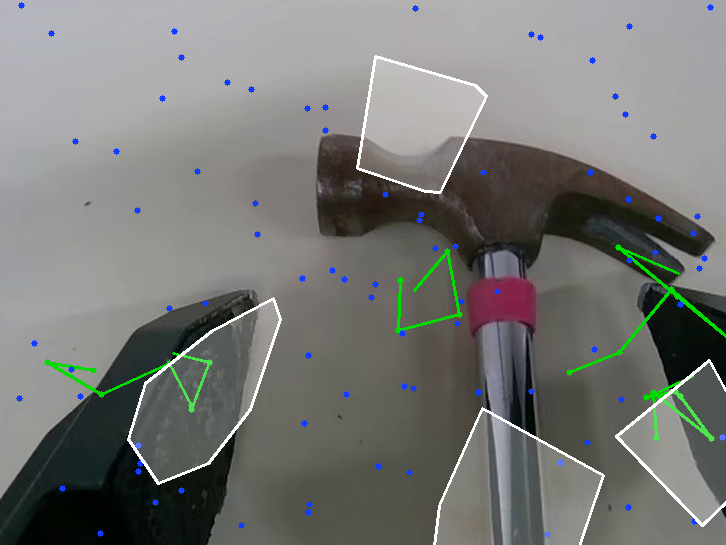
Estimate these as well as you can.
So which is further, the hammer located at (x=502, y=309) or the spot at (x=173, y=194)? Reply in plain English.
the spot at (x=173, y=194)

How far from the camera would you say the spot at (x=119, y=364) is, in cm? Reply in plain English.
Roughly 7.1 centimetres.

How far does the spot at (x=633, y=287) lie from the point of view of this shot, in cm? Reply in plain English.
The depth is 11.2 centimetres.

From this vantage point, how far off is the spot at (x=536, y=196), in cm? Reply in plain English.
Close to 10.5 centimetres.

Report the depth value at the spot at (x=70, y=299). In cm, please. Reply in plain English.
I'd say 11.1 centimetres.

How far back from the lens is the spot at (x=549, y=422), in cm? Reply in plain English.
About 9.9 centimetres.

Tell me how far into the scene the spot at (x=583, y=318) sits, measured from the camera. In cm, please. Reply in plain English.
Roughly 10.8 centimetres from the viewpoint.

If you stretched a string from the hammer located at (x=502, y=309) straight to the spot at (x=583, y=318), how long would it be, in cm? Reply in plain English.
2.0 centimetres

